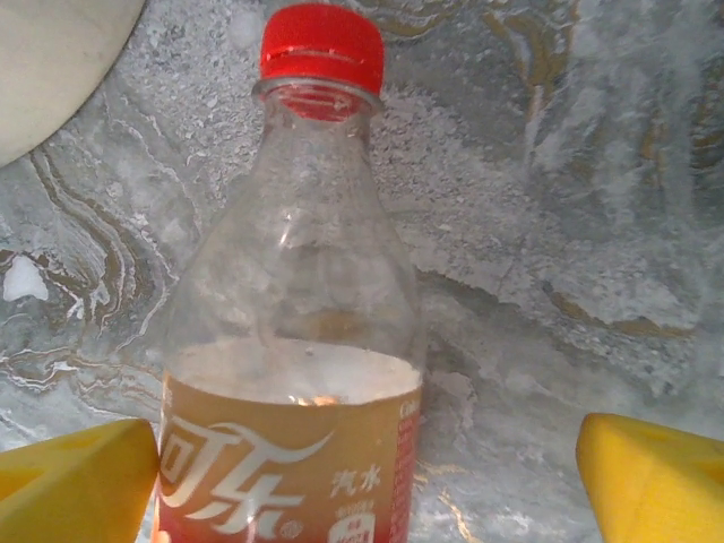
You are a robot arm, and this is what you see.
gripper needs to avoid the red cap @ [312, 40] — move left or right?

Right.

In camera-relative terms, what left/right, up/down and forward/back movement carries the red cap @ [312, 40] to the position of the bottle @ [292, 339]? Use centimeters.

Left: 0.3 cm, down: 6.6 cm and back: 1.1 cm.

